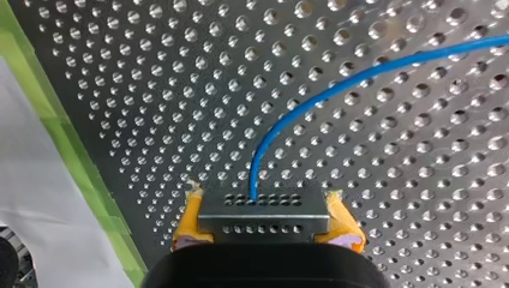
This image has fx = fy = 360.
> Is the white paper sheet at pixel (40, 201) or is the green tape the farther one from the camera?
The white paper sheet is more distant.
